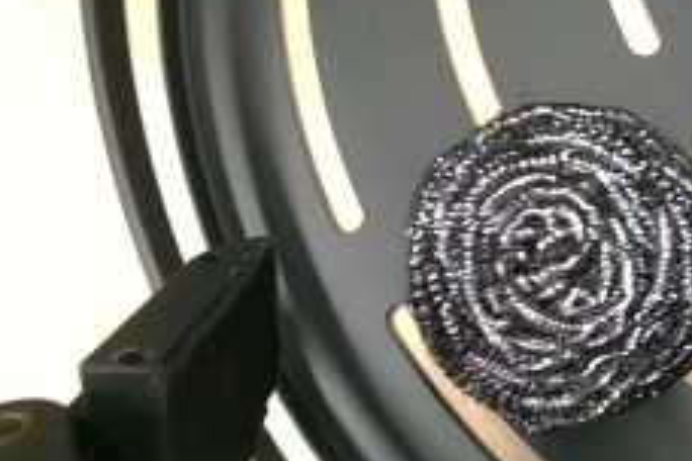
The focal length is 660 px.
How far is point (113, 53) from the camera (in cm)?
13.4
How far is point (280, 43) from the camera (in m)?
0.168
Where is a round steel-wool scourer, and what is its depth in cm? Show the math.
Pixel: (578, 280)
Edge pixels: (495, 118), (636, 401)
Apparent size = √((636 − 495)² + (401 − 118)²) = 316 px
Real size ≈ 5.4 cm
Distance from the camera = focal length × real size / apparent size = 660 × 5.4 / 316 = 11.3 cm
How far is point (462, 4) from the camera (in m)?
0.162
